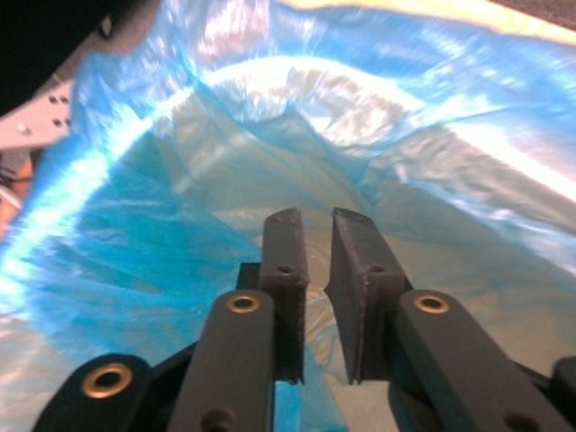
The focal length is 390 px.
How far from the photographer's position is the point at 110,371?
60 mm

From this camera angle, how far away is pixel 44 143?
0.26 meters

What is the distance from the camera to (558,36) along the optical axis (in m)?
0.38

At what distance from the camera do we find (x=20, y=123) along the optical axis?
255mm

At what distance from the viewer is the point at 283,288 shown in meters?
0.08

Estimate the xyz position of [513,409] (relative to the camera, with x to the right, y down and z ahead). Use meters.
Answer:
(0.029, 0.025, 0.050)

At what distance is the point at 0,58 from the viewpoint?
3.570 feet

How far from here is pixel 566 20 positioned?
1002 mm

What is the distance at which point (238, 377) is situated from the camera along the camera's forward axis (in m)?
0.06

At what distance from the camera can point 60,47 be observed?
3.982 ft
